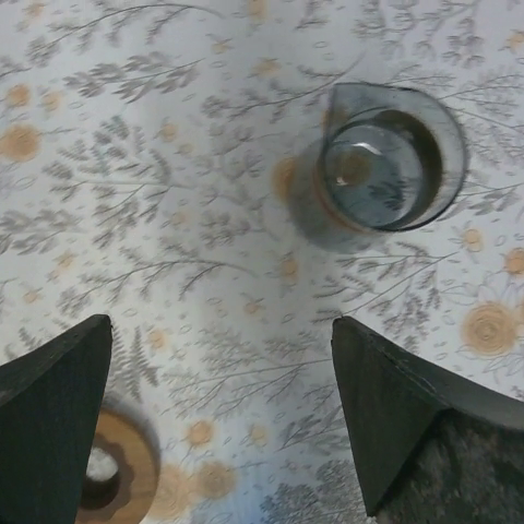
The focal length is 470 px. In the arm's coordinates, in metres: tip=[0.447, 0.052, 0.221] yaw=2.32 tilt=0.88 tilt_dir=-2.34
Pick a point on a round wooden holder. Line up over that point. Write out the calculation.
Round wooden holder: pixel (117, 499)
Spot straight below the gripper: (244, 292)
Offset right in the picture: about -0.094 m
Offset up in the picture: about -0.151 m
Picture right, in the arm's axes = (cos(yaw), sin(yaw)) = (cos(2.32), sin(2.32)) = (-0.681, 0.732)
Picture up, in the arm's axes = (-sin(yaw), cos(yaw)) = (-0.732, -0.681)
Move = offset right * picture right + offset up * picture up = -0.094 * (-0.681, 0.732) + (-0.151) * (-0.732, -0.681) = (0.175, 0.034) m
New position = tip + move = (0.447, 0.052) + (0.175, 0.034) = (0.622, 0.086) m
Distance to move = sqrt(0.175^2 + 0.034^2) = 0.178 m
Lined up to begin with (within 0.02 m)? 0.178 >= 0.02, so no
